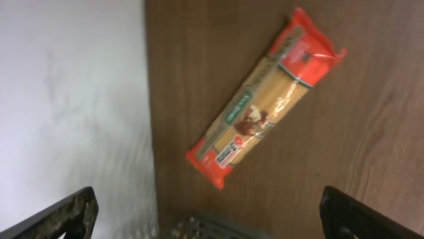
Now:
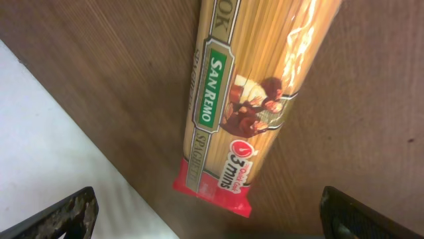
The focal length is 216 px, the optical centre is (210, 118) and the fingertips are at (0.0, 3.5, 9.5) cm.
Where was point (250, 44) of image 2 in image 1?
[263, 95]
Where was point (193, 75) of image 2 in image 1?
[233, 96]
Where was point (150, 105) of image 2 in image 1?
[201, 103]
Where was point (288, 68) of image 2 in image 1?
[273, 111]
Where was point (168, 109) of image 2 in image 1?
[209, 109]
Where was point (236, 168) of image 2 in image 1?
[230, 151]
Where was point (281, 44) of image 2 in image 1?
[274, 101]
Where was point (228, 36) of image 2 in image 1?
[256, 88]
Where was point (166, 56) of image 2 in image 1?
[225, 84]
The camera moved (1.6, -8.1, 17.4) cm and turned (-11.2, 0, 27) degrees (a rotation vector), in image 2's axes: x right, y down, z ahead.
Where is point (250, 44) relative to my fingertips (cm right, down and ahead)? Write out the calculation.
Same point in image 1: (263, 95)
Lens distortion: small, but there's too little parallax to triangulate reliably
Depth: about 12.7 cm
Right of the camera = (x - centre x) * depth / focal length = (250 - 210) * 12.7 / 216 = 2.4 cm
Down from the camera = (y - centre y) * depth / focal length = (44 - 118) * 12.7 / 216 = -4.4 cm
From the fingertips = (right, down, depth) - fingertips = (2.4, -4.4, 12.7) - (0.0, 3.5, 9.5) = (2.4, -7.9, 3.2) cm
Is that point where the fingertips would close? no
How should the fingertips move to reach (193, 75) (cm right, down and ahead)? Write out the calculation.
Same point in image 1: (233, 96)
Lens distortion: small
Without the rotation = (233, 96) rotated by (11.2, 0, -27) degrees = (211, 45)
Parallax in y = 45 - 75 = -30 px
Pixels from centre = 45 - 118 = -73 px
Depth = (focal length * move down - pixels from centre * move ahead) / parallax = (216 * (-8.1) - (-73) * 17.4) / (-30) = (-1749.6 - (-1270.2)) / (-30) = -479.4 / (-30) = 16.0 cm
Right of the camera = (x - centre x) * depth / focal length = (193 - 210) * 16.0 / 216 = -1.3 cm
Down from the camera = (y - centre y) * depth / focal length = (75 - 118) * 16.0 / 216 = -3.2 cm
From the fingertips = (right, down, depth) - fingertips = (-1.3, -3.2, 16.0) - (0.0, 3.5, 9.5) = (-1.3, -6.7, 6.5) cm
Is that point where the fingertips would close? no
